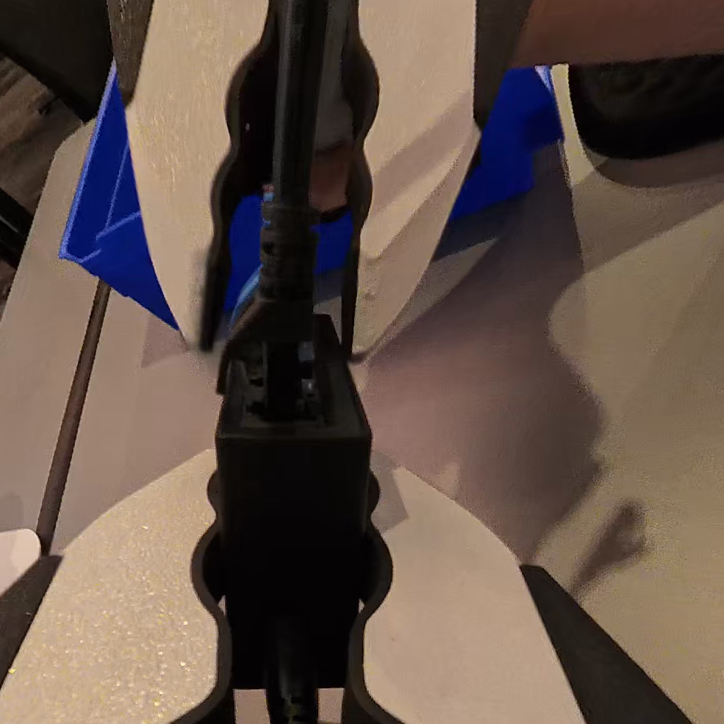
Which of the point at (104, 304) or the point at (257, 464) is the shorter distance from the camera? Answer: I'd say the point at (257, 464).
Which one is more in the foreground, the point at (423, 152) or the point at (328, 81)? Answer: The nearer one is the point at (423, 152).
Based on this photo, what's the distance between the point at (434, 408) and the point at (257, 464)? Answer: That's roughly 24.2 cm.
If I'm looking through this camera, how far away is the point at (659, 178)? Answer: 34.4 cm.
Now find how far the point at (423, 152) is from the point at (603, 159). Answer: The distance is about 26.1 cm.
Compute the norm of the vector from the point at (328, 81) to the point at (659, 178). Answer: approx 22.1 cm
